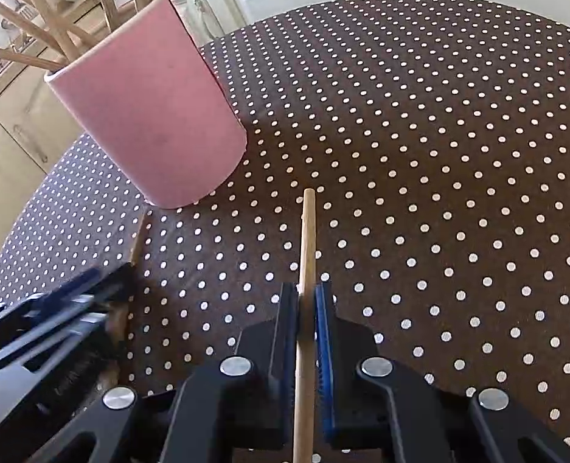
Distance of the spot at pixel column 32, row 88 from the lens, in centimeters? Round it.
75
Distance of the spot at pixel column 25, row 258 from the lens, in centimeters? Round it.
27
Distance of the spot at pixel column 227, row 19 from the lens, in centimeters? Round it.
70
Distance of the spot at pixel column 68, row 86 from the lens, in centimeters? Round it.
15
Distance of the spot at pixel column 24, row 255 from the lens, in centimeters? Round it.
28
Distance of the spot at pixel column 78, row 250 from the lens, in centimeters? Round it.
24
